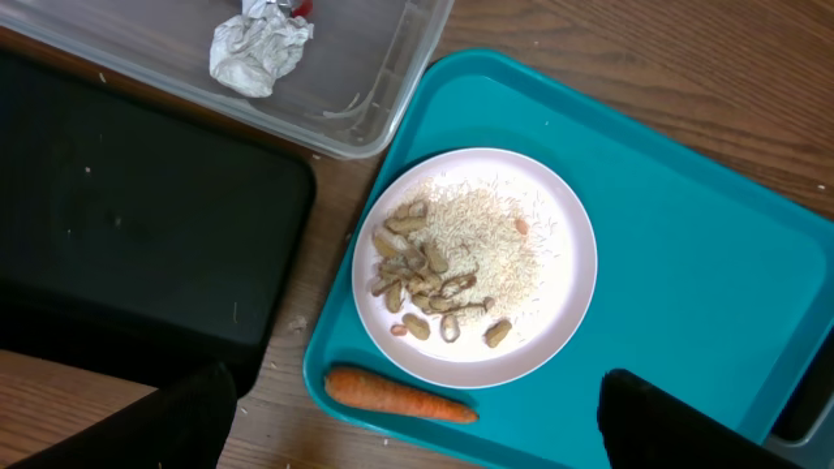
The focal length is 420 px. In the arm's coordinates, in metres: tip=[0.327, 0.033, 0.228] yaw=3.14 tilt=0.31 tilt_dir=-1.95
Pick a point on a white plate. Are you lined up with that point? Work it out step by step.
White plate: at (467, 366)
Spot straight below the gripper: (382, 230)
Gap right in the image ≈ 0.068 m
Gap up in the image ≈ -0.112 m
Image right, in the arm's axes = (cos(yaw), sin(yaw)) = (cos(3.14), sin(3.14)) = (-1.000, 0.002)
Image up, in the arm's axes = (-sin(yaw), cos(yaw)) = (-0.002, -1.000)
Move = gap right × image right + gap up × image up = 0.068 × (-1.000, 0.002) + (-0.112) × (-0.002, -1.000) = (-0.068, 0.112) m
New position = tip + move = (0.327, 0.033) + (-0.068, 0.112) = (0.259, 0.145) m
Length of the move = √((-0.068)² + 0.112²) = 0.131 m
Lined up (within 0.02 m)? 0.131 ≥ 0.02, so no
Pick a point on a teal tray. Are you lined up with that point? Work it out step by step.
Teal tray: at (710, 313)
Spot straight below the gripper: (382, 230)
Gap right in the image ≈ 0.286 m
Gap up in the image ≈ -0.077 m
Image right, in the arm's axes = (cos(yaw), sin(yaw)) = (cos(3.14), sin(3.14)) = (-1.000, 0.002)
Image up, in the arm's axes = (-sin(yaw), cos(yaw)) = (-0.002, -1.000)
Move = gap right × image right + gap up × image up = 0.286 × (-1.000, 0.002) + (-0.077) × (-0.002, -1.000) = (-0.286, 0.078) m
New position = tip + move = (0.327, 0.033) + (-0.286, 0.078) = (0.041, 0.111) m
Length of the move = √((-0.286)² + 0.078²) = 0.296 m
Lined up (within 0.02 m)? 0.296 ≥ 0.02, so no
